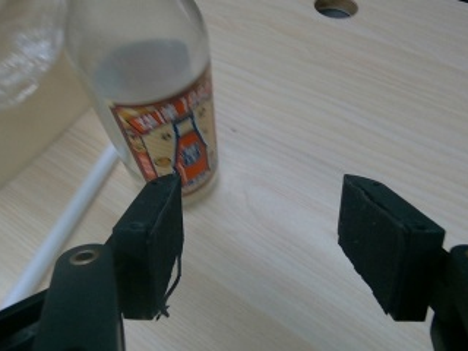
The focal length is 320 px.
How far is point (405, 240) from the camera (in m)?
0.068
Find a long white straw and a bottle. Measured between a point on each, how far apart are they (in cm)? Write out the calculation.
Long white straw: pixel (46, 256), depth ≈ 20.7 cm
Bottle: pixel (138, 51), depth ≈ 13.4 cm
Offset in the image plane ≈ 13.4 cm
Depth offset = 20.7 - 13.4 = 7.3 cm
Total distance = √(offset in the image plane² + depth offset²) = √(13.4² + 7.3²) = 15.3 cm
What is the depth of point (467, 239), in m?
0.214
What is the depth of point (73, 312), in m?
0.052
